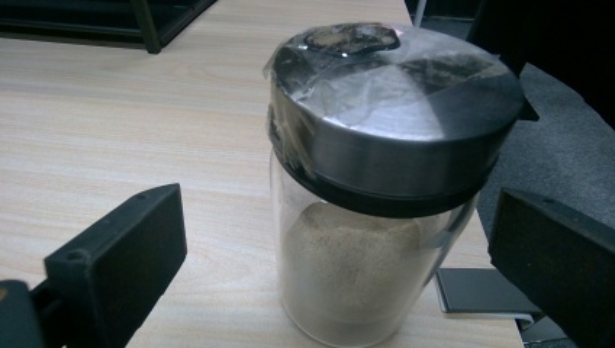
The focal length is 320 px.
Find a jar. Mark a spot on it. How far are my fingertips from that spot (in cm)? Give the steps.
Where the fingertips would meet: at (331, 192), depth ≈ 11.2 cm
Jar: at (396, 105), depth ≈ 4.9 cm
Forward = object depth − fingertip depth = 4.9 − 11.2 = -6.3 cm
Right of the fingertips ≈ 0.5 cm
Down from the fingertips ≈ -1.7 cm
Total distance = √(forward² + right² + down²) = √((-6.3)² + 0.5² + (-1.7)²) = 6.5 cm
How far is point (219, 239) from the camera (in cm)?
13.6
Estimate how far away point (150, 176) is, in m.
0.163
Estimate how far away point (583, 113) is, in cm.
126.5
